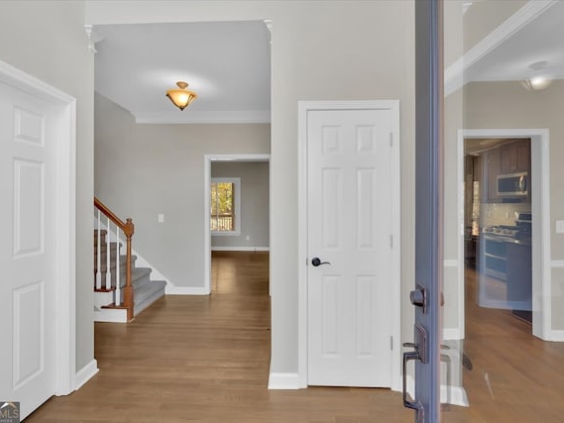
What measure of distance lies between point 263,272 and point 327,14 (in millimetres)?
5340

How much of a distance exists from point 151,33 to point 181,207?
2844 millimetres

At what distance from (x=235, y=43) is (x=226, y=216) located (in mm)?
7620

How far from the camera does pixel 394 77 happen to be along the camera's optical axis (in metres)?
2.53

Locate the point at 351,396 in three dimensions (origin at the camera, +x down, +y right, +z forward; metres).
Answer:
(1.33, 0.50, 2.43)

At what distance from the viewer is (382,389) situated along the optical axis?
2520mm

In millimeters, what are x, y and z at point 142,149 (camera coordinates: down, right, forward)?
(-980, -2198, 5214)

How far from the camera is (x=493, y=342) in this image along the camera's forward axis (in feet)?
2.15

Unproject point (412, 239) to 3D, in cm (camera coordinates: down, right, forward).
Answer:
(21, 97, 252)

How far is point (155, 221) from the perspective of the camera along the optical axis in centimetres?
522

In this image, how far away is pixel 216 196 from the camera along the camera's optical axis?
10.3 m

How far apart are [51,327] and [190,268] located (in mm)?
2863

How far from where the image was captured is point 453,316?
820 mm

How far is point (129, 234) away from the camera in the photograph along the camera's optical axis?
421 cm

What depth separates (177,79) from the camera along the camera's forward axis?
3.89 metres

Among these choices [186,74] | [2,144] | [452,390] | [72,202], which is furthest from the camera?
[186,74]

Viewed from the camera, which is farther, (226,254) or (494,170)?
(226,254)

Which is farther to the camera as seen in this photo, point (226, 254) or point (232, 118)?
point (226, 254)

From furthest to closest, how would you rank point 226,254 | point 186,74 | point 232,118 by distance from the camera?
point 226,254
point 232,118
point 186,74

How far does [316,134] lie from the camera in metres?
2.53

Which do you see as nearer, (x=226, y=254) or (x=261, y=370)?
(x=261, y=370)

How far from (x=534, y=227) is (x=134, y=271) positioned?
515 cm

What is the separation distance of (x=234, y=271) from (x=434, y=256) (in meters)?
6.62
